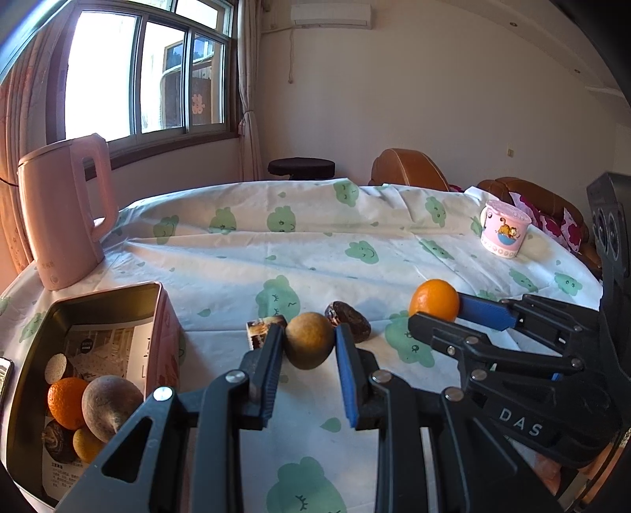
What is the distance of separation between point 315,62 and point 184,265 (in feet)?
8.31

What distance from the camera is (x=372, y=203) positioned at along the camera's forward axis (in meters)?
0.38

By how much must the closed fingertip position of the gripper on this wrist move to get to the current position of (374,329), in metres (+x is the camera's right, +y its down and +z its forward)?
(0.059, 0.018, 0.077)

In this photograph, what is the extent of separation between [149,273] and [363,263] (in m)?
0.28

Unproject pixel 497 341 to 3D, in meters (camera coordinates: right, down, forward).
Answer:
(0.190, 0.072, 0.181)

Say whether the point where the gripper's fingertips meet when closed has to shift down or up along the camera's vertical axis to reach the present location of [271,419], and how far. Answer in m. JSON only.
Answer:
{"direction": "down", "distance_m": 0.063}

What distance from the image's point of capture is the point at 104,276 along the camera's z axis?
253 millimetres

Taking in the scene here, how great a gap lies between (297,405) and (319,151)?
2.48 meters

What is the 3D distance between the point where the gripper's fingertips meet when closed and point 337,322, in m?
0.06

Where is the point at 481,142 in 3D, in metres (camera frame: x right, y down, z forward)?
(1.831, -1.357, 1.801)

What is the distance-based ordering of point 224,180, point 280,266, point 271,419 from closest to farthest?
point 271,419 < point 280,266 < point 224,180

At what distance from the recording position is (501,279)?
10.96 inches

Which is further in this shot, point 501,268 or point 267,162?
point 267,162

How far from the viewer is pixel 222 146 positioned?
1.78m

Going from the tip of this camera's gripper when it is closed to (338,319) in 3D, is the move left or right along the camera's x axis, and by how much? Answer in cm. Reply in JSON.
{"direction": "right", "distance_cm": 2.3}

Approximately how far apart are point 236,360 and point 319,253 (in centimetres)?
18.4

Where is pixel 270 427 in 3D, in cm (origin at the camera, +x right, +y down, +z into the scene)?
(-2.5, 10.2, 13.1)

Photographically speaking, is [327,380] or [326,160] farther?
[326,160]

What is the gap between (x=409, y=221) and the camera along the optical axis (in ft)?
1.26

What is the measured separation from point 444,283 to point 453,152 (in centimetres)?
260.3

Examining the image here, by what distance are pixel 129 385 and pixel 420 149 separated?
2640mm

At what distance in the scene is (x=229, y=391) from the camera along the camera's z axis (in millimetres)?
69

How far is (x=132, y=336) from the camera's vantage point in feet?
0.58

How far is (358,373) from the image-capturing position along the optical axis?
0.08 m

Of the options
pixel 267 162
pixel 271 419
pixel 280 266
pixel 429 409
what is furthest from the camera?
pixel 267 162

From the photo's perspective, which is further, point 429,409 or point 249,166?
point 249,166

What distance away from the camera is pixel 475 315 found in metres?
0.14
